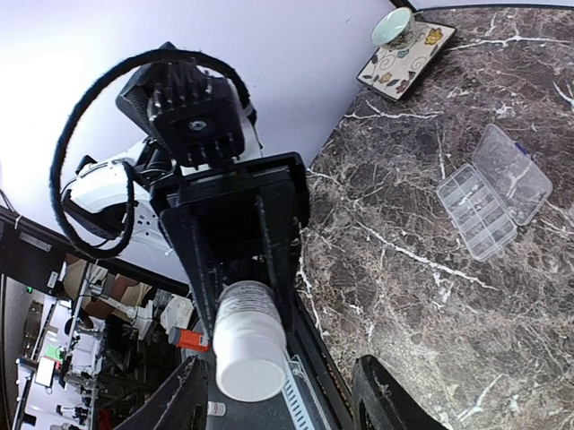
<question>Guess how far the patterned plate @ (421, 54) is from the lens. In centimeters, please. Just the number.</question>
<answer>52.8</answer>
<question>Give me the depth of the spot at (274, 347). In centimeters, please. Just the number.</question>
<answer>12.0</answer>
<question>Which has the larger distance to the camera, the small bowl @ (395, 25) or the bottle @ (247, 345)?</question>
<answer>small bowl</answer>
<question>Distance from camera to the spot at (265, 351): does it exceed 6 cm? (yes/no)</question>
<answer>Yes.</answer>
<question>How far away does the spot at (38, 55) sit from the point where this was shot, in centimeters? Just the number.</question>
<answer>47.8</answer>
<question>depth check: the spot at (122, 382) beyond the spot at (448, 81)? (yes/no)</question>
<answer>Yes.</answer>
<question>The spot at (372, 222) nearer to the lens than the spot at (466, 353)? (yes/no)</question>
<answer>No.</answer>
